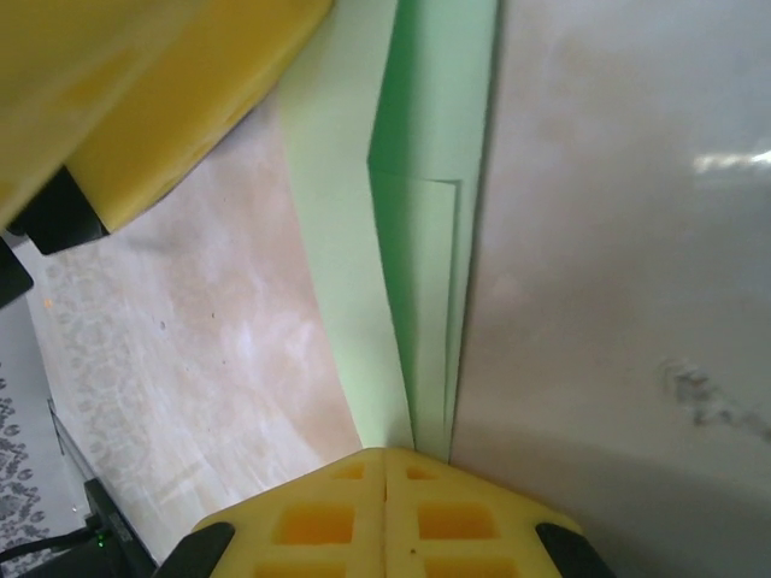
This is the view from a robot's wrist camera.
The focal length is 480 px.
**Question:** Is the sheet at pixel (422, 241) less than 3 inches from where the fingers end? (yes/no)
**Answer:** yes

